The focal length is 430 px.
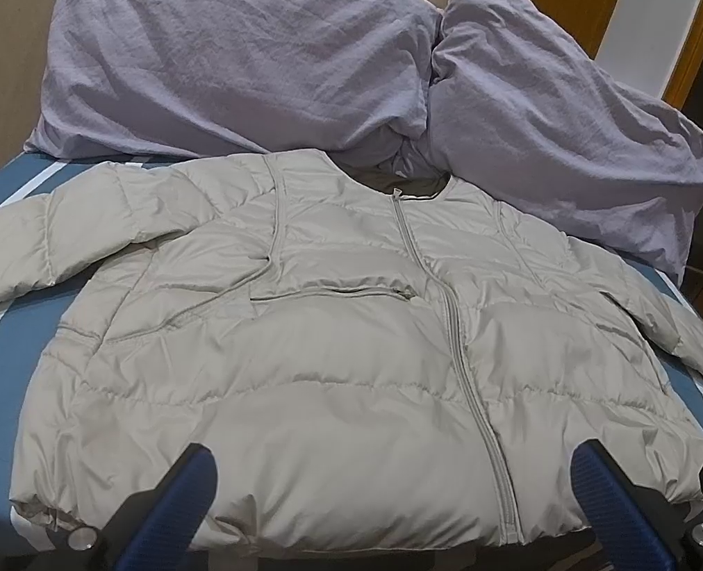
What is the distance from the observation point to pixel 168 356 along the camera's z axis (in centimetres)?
26.7

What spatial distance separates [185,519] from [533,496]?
20.7cm

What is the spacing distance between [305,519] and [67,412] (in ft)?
0.509

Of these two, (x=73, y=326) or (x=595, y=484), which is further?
(x=73, y=326)

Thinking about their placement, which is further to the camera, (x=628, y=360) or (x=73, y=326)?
(x=628, y=360)

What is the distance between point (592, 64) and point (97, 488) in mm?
816

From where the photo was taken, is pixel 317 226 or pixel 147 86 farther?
pixel 147 86

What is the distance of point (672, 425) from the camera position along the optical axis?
297 millimetres

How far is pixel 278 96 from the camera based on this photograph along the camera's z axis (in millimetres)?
549

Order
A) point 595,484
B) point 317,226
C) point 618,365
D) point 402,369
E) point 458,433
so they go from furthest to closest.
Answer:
point 317,226, point 618,365, point 402,369, point 458,433, point 595,484

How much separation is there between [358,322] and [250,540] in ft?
0.529

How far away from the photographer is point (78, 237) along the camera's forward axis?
0.338m

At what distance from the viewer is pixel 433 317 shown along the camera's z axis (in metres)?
0.323

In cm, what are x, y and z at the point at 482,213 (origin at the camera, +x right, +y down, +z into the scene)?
(18.3, -10.4, 58.1)

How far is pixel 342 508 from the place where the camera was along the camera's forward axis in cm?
18.1

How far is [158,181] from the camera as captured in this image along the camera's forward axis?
41.3 centimetres

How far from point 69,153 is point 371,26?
18.69 inches

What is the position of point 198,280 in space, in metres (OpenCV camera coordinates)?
(-0.123, -0.006, 0.329)

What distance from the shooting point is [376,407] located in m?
0.237

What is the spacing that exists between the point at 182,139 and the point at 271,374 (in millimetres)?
445

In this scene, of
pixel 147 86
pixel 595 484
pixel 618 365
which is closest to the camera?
pixel 595 484

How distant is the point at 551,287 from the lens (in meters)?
0.437

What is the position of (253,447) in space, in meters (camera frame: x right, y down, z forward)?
(-0.050, 0.079, 0.198)
